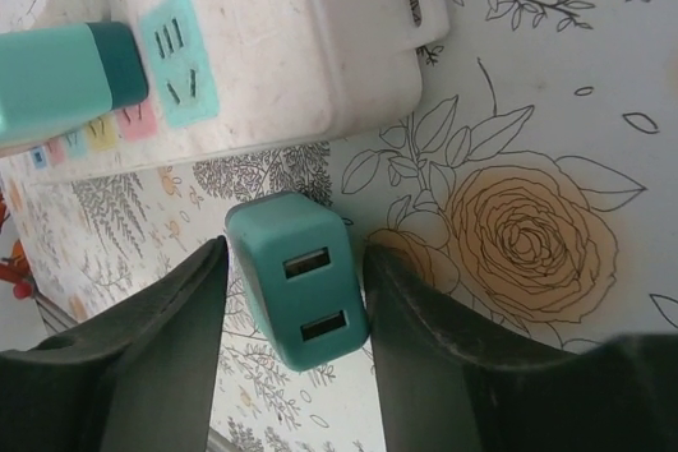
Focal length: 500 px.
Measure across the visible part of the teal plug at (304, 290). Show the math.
Physical span ≈ 5.1 cm
Edges: (275, 195), (327, 362)
Span in pixels = √((327 - 275)² + (362 - 195)²) = 175 px
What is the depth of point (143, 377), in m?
0.071
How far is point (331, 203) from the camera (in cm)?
15.8
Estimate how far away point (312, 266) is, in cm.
13.2
